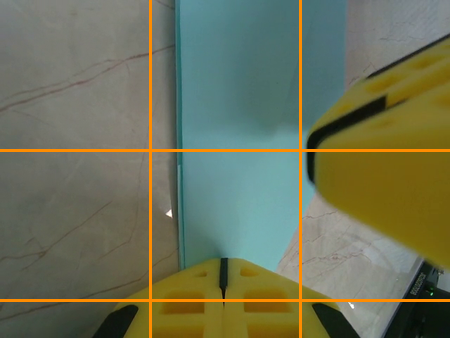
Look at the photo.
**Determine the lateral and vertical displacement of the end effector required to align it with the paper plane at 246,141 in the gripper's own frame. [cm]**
Right 0.8 centimeters / up 4.0 centimeters

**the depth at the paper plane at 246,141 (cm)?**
About 9.4 centimeters

